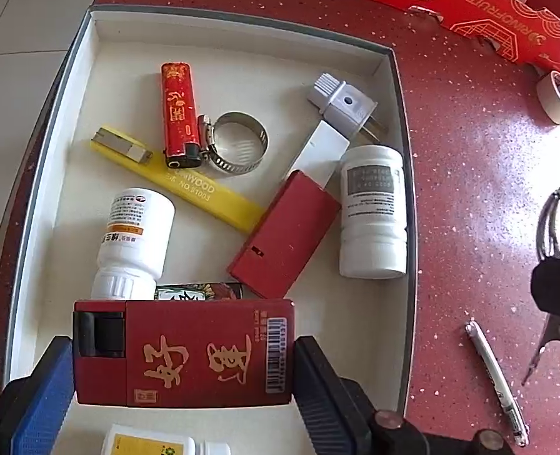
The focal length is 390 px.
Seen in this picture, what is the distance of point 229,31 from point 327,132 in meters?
0.09

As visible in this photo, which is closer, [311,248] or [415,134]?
[311,248]

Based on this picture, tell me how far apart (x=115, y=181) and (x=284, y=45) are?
0.15 metres

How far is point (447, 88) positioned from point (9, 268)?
0.36 meters

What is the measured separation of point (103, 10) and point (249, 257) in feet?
0.61

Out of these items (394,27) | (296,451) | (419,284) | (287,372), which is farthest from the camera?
(394,27)

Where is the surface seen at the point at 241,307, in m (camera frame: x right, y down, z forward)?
(-0.011, 0.024, 0.114)

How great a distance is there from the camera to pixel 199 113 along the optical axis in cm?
23.2

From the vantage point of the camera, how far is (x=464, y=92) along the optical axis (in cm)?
30.8

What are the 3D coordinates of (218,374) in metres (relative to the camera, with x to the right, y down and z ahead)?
(-0.017, 0.044, 0.108)

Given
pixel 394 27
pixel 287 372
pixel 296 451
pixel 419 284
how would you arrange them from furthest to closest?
pixel 394 27
pixel 419 284
pixel 296 451
pixel 287 372

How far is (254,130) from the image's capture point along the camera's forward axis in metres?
0.23

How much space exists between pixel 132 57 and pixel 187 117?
0.241 ft

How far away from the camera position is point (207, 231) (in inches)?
8.43

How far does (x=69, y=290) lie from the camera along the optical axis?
0.19 meters

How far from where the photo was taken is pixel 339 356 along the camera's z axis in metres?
0.22

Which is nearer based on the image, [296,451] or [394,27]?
[296,451]

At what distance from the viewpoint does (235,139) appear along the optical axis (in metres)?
0.23

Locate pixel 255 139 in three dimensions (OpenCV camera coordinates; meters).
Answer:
(-0.014, -0.055, 0.235)

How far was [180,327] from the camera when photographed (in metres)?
0.11

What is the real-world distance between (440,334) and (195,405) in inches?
7.87

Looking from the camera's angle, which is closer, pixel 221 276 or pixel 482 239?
pixel 221 276

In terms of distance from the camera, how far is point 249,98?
243 mm
